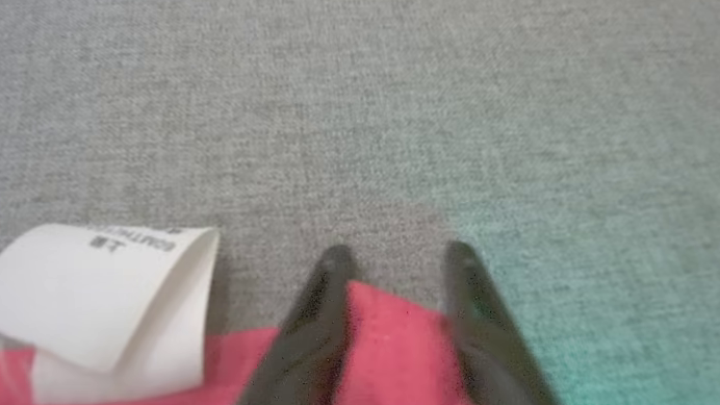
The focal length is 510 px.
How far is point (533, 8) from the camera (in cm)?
13.5
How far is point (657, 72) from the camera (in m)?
0.126
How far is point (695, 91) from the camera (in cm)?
12.5
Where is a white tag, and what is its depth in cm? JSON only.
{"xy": [87, 292], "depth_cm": 8.1}
